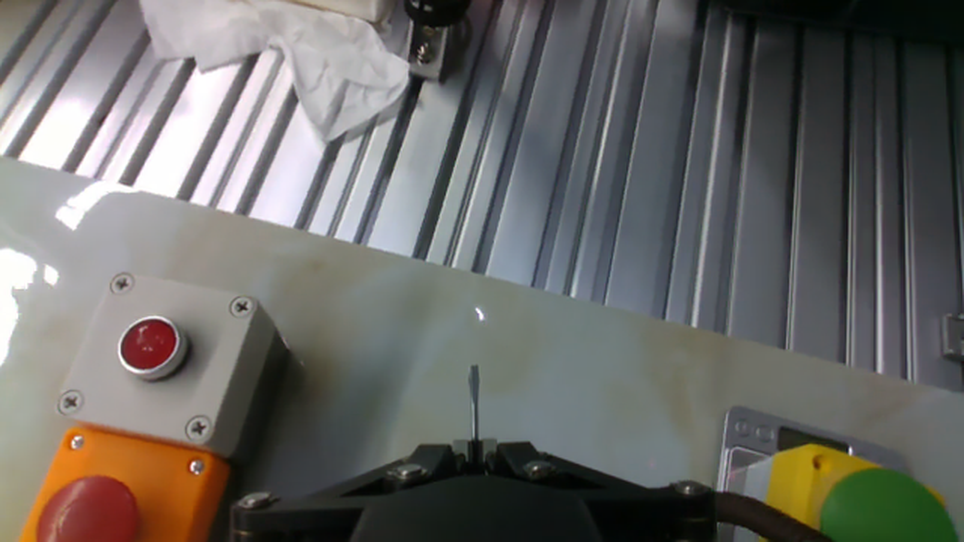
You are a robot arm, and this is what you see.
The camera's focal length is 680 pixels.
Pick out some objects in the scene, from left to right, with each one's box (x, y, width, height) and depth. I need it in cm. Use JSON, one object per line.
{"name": "orange emergency stop box", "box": [20, 428, 209, 114], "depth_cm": 29.1}
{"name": "gray electronic device", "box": [57, 274, 231, 188], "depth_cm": 30.3}
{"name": "white tissue", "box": [140, 0, 268, 142], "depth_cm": 47.8}
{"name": "gray electronic device", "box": [717, 406, 191, 136], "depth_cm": 40.9}

